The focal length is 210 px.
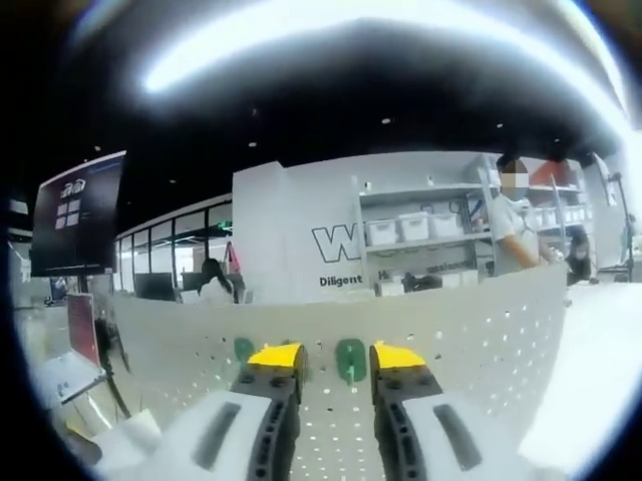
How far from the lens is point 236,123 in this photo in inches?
73.84

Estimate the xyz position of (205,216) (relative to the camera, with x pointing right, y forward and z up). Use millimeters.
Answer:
(-2568, 3668, 590)

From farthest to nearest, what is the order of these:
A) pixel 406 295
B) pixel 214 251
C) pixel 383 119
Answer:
1. pixel 214 251
2. pixel 383 119
3. pixel 406 295

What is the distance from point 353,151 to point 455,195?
1.50m

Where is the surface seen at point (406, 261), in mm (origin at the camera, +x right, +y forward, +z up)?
(874, 2432, -175)

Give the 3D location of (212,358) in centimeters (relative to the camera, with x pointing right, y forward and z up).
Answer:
(-13.5, 18.4, -12.4)

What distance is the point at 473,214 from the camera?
2423mm

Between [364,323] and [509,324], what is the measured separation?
0.15 m

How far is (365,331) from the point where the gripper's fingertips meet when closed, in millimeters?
43

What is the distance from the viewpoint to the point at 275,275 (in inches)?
103.59

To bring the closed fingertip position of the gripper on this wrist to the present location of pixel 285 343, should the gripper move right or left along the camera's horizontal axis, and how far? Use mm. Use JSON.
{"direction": "left", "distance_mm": 54}

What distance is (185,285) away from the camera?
10.468 ft

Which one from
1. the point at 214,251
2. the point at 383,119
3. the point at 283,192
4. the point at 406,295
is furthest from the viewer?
the point at 214,251

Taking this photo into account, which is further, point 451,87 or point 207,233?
point 207,233

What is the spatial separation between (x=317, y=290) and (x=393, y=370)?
104.88 inches

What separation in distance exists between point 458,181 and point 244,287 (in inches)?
129.91

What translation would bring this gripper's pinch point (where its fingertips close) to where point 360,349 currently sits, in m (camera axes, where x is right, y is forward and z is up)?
(0.012, 0.037, -0.032)

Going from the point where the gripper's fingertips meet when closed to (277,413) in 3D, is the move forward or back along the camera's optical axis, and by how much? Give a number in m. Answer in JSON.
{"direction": "back", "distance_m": 0.079}

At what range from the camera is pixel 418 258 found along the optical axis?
241.6 centimetres

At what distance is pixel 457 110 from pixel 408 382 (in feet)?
9.23

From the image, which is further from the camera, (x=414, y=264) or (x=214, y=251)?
(x=214, y=251)

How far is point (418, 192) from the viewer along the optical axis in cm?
213.1

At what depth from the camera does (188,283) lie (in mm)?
3212

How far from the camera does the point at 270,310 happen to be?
6.95 inches

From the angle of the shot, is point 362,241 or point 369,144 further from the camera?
point 369,144

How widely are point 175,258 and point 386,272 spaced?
433.6cm

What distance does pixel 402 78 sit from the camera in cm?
146.7
